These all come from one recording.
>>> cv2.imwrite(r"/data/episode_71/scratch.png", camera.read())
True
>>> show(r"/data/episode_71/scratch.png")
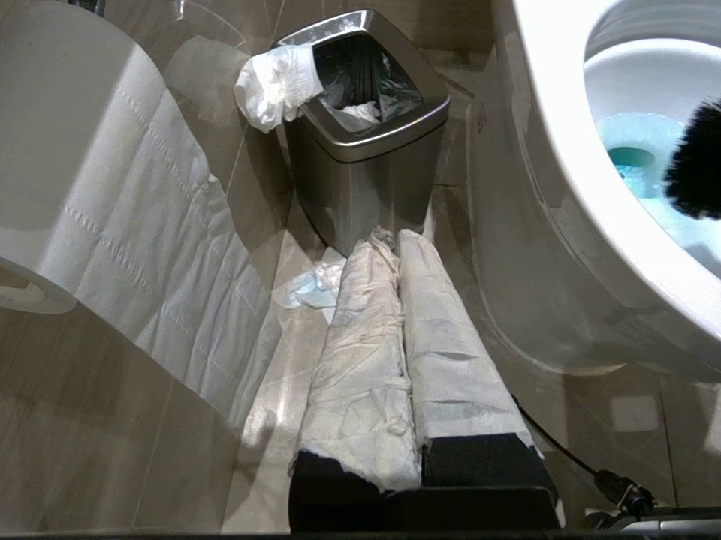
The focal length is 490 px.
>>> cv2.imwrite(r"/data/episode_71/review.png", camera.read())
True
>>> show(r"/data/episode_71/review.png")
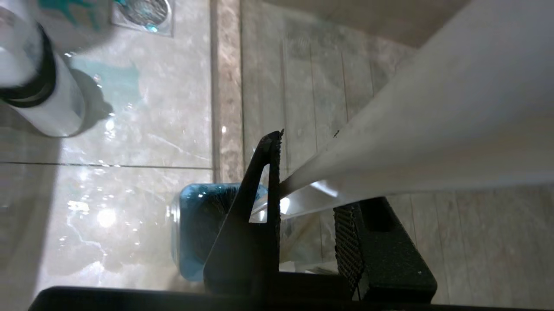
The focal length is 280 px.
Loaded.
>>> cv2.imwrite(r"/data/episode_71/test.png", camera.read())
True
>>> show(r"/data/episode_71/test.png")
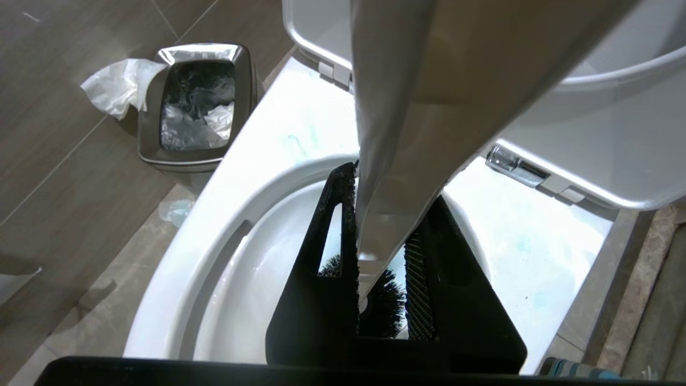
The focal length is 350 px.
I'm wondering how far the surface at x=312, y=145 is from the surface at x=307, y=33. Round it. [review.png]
24cm.
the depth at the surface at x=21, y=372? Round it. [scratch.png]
26cm.
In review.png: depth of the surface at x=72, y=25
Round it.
43cm.
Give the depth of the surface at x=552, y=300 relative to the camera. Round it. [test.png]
33cm.
